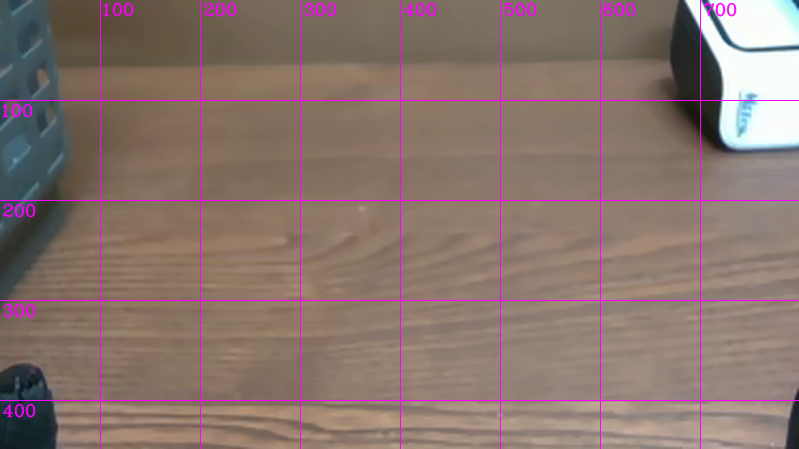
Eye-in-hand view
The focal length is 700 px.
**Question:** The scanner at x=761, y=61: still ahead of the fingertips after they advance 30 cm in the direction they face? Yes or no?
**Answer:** Yes

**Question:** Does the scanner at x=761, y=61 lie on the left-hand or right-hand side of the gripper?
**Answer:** Right

